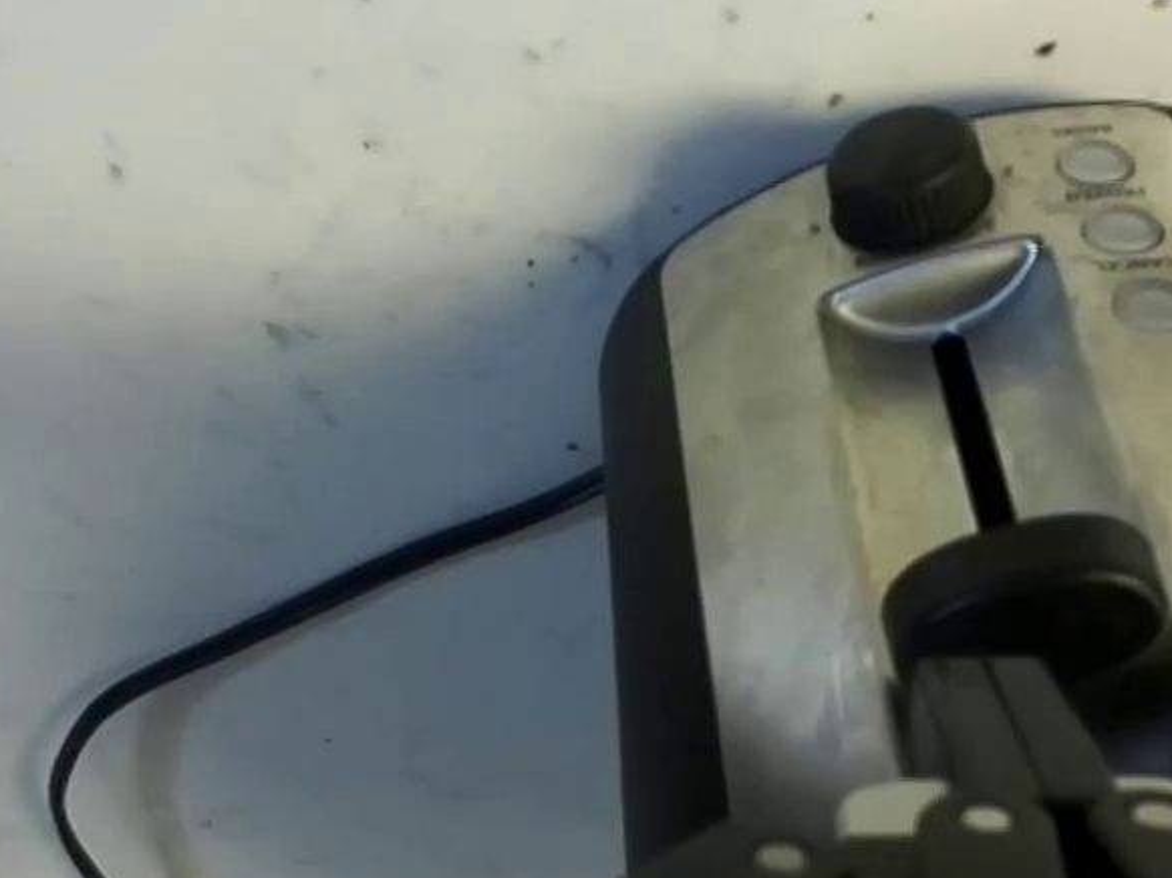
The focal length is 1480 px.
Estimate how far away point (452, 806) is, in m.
0.45
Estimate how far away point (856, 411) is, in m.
0.24
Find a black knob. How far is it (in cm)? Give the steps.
Position in the image: (909, 180)
Edges: (830, 206), (983, 155)
Size in the image = √((983 − 830)² + (206 − 155)²) = 161 px
Physical size ≈ 2.7 cm
Distance from the camera = focal length × physical size ÷ size in the image = 1480 × 2.7 ÷ 161 = 24.8 cm
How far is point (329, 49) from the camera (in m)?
0.27
